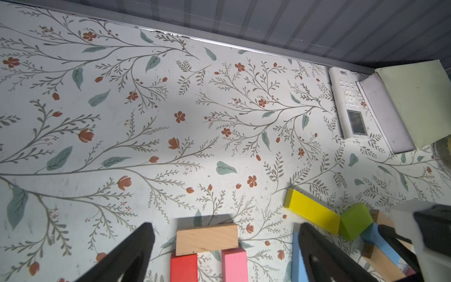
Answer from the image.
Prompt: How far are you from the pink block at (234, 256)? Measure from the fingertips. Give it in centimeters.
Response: 12.8 cm

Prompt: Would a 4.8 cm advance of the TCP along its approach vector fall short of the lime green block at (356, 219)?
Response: yes

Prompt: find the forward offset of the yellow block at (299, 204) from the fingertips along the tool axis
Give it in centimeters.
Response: 10.8 cm

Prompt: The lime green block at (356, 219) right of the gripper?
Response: yes

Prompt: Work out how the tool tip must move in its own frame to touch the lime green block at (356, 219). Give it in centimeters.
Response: 21.2 cm right / 13.5 cm down / 11.1 cm forward

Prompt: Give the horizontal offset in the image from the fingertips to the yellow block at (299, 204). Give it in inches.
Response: 4.4 in right

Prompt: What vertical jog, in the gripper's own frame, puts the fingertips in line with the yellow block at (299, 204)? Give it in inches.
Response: 3.9 in down

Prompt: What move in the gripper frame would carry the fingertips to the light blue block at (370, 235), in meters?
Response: 0.234 m right / 0.156 m down / 0.100 m forward

